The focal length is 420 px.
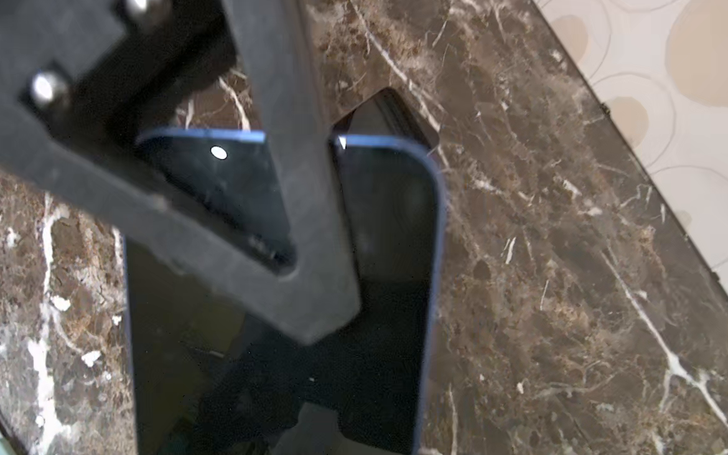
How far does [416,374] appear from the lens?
91 millimetres

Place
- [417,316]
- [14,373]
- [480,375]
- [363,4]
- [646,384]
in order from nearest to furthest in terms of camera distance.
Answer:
[417,316] < [14,373] < [480,375] < [646,384] < [363,4]

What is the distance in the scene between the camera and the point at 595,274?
387 millimetres

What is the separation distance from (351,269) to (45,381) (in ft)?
0.807

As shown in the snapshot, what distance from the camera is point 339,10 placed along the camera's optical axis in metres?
0.419

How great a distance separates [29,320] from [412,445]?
25.7 centimetres

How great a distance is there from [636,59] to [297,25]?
0.522m

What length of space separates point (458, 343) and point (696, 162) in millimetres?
322

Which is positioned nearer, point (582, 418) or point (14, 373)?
point (14, 373)

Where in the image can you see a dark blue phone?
(388, 276)

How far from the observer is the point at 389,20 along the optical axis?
43.5cm

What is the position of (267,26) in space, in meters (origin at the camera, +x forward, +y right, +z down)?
(0.065, -0.015, -0.029)

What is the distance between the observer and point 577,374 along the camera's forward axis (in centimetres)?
34.1

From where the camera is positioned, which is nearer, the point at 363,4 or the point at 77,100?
the point at 77,100

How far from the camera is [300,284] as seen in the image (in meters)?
0.081

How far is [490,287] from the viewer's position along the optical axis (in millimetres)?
348

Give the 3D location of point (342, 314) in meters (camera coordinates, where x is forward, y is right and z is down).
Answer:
(0.084, -0.005, 0.017)

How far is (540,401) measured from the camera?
322 mm
